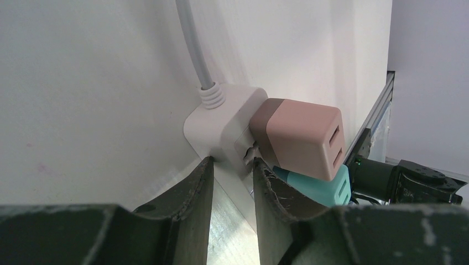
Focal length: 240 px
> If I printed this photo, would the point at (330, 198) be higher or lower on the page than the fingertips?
lower
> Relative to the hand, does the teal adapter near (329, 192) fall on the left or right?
right
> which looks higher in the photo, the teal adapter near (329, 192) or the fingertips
the fingertips
